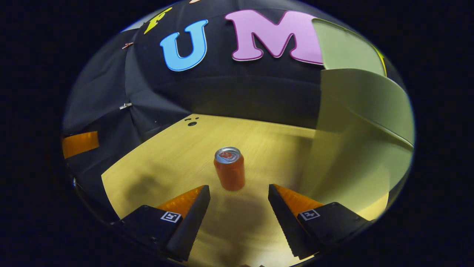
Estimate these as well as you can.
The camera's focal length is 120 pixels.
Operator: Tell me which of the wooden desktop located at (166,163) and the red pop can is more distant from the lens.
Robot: wooden desktop
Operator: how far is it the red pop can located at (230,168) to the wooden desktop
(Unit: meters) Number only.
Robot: 0.29
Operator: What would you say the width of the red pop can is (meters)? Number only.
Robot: 0.06
